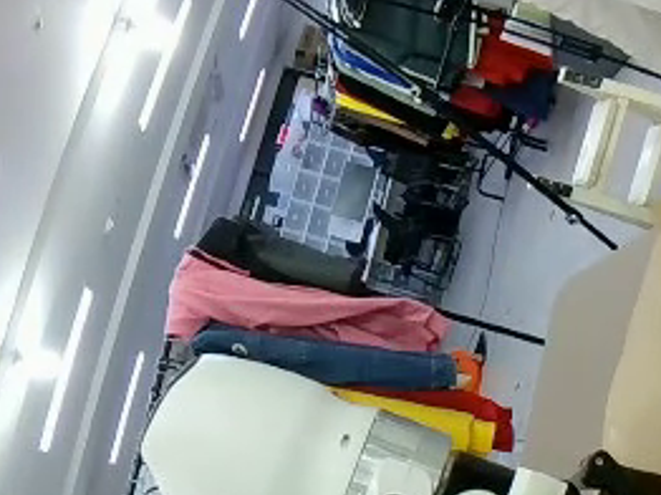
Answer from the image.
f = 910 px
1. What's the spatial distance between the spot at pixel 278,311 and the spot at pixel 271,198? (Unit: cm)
about 334 cm
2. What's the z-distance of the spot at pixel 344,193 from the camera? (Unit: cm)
about 552 cm
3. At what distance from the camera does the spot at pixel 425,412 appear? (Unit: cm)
about 201 cm
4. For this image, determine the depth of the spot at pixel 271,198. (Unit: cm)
about 546 cm
